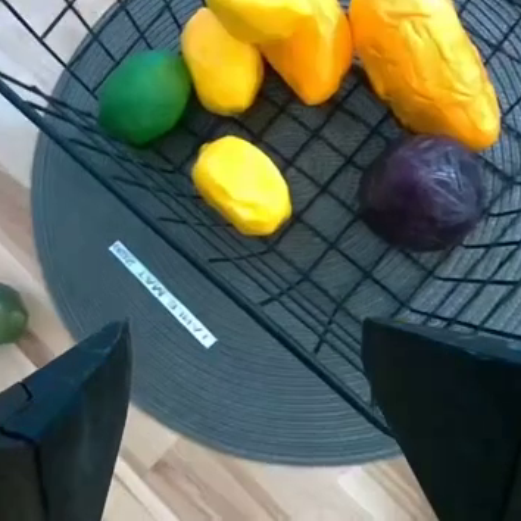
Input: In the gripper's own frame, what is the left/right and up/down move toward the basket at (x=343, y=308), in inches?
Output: 3.0 inches right, then 3.2 inches down
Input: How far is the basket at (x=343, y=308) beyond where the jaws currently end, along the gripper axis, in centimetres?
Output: 17.6 centimetres
